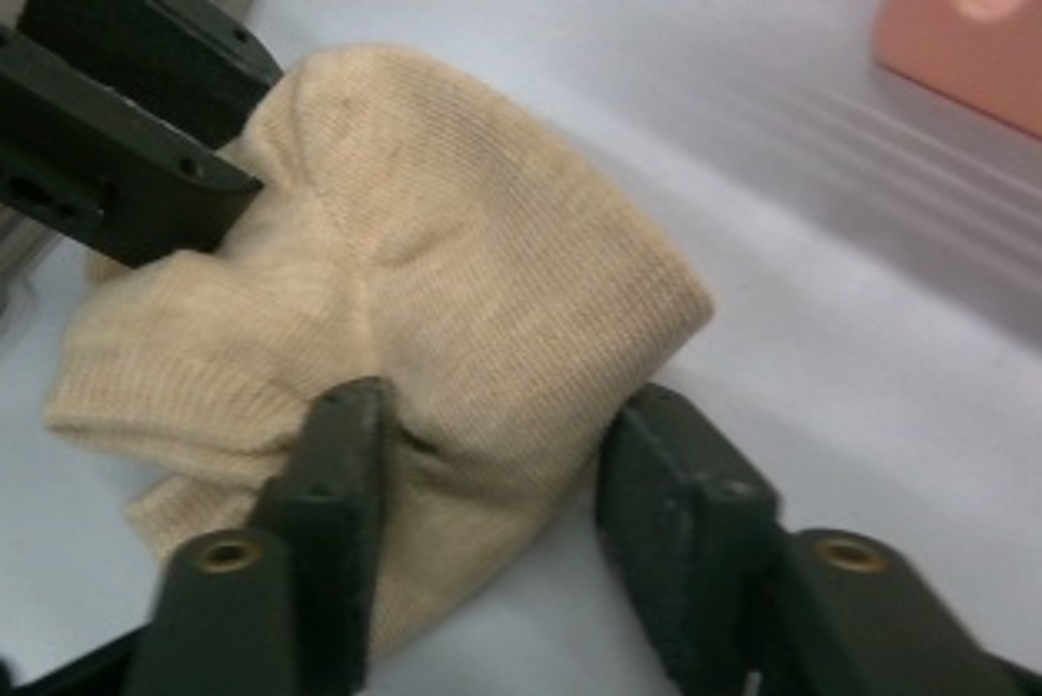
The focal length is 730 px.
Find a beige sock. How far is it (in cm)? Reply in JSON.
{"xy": [437, 261], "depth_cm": 9.0}
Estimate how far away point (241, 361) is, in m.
0.089
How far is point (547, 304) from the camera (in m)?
0.083
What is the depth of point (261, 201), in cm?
9.7
